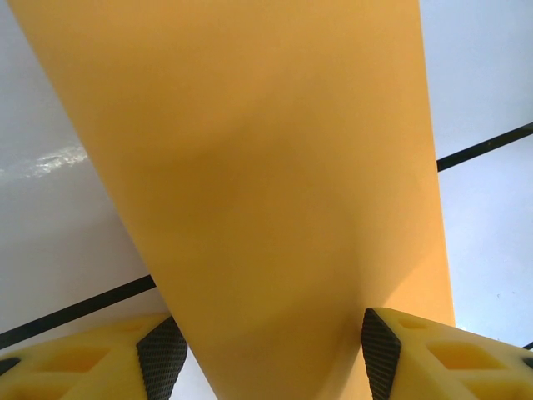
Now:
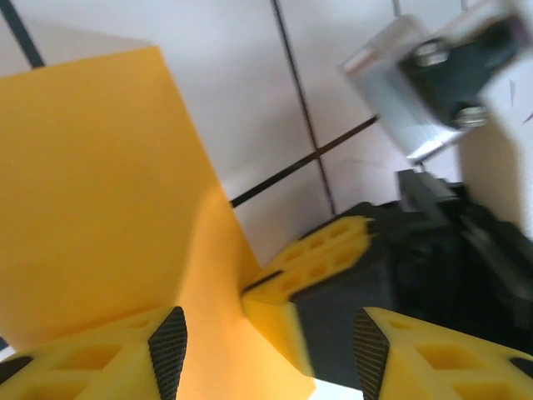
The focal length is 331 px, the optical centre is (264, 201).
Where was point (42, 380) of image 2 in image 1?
on the gripper
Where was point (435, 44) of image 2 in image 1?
moved
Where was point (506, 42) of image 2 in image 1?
moved
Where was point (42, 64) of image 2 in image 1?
out of view
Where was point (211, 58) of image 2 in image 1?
out of view
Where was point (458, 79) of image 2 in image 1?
moved
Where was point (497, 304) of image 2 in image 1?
out of view
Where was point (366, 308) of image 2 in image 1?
on the gripper
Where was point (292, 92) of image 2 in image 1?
out of view
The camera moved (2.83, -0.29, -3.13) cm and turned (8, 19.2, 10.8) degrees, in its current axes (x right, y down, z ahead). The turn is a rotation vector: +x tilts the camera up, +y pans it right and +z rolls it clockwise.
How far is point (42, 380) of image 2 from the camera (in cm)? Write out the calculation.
In image 1: it moves with the camera, so can't triangulate
Depth ~ 5.7 cm
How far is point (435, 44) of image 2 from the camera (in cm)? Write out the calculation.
In image 1: it moved, so can't triangulate
Depth ~ 8.2 cm
